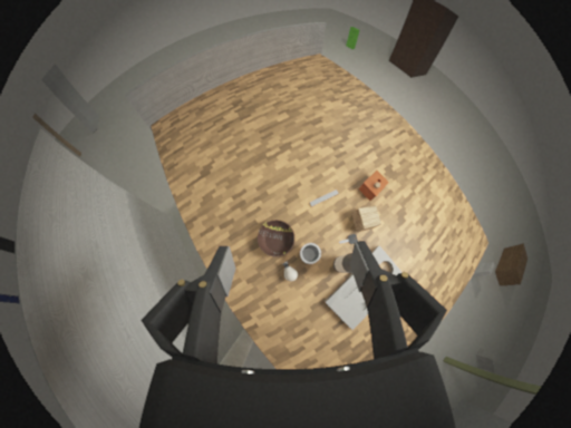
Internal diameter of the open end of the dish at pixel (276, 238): 3.3 inches
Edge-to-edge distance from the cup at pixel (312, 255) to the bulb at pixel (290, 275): 1.1 inches
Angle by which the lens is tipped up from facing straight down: 17 degrees
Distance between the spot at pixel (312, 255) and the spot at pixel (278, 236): 3.8 inches
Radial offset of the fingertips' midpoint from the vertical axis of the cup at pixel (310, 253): 2.3 inches
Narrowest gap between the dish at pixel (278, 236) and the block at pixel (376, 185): 8.7 inches
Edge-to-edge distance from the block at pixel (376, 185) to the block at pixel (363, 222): 1.2 inches
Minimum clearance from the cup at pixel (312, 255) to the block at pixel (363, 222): 4.6 inches
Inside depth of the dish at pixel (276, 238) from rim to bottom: 1.0 inches
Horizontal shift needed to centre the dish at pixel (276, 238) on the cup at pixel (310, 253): 3.3 inches
